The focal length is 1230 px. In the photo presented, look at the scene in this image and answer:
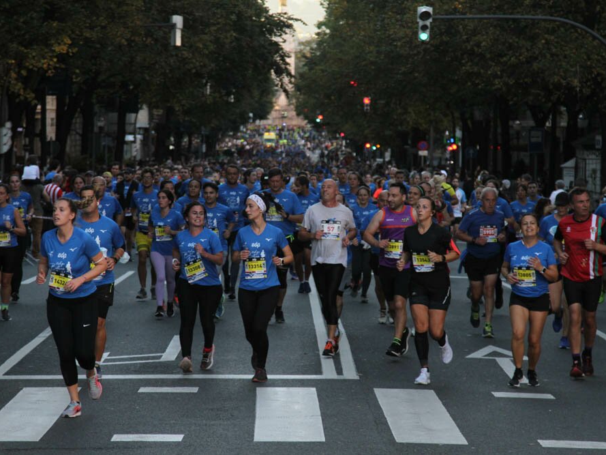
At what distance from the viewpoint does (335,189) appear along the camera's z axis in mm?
13292

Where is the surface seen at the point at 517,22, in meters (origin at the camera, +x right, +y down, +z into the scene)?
(5.96, -5.72, 34.20)

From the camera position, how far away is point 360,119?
6415 cm

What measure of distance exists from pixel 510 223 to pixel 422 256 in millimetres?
3817

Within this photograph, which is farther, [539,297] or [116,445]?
[539,297]

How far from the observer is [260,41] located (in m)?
52.1

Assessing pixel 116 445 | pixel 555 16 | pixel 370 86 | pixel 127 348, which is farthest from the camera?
pixel 370 86

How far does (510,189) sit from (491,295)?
1102 inches

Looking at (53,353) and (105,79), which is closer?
(53,353)

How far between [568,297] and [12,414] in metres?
5.48

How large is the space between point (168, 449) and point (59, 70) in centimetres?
3179

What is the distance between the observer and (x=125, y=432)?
8.83 meters

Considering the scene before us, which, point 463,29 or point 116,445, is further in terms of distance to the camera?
point 463,29

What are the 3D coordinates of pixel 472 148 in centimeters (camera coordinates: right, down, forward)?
(785, -367, 5702)

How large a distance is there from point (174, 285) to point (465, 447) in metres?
7.60

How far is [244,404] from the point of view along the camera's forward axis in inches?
391

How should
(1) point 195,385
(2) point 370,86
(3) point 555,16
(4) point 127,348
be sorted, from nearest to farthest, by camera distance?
(1) point 195,385, (4) point 127,348, (3) point 555,16, (2) point 370,86

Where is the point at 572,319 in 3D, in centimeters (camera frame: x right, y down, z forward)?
(258, 88, 1178)

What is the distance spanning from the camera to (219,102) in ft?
192

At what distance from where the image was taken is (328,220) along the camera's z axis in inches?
509

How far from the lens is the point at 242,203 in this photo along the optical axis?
18.1 m

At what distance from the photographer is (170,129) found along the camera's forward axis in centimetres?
7826

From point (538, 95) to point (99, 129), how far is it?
109 feet
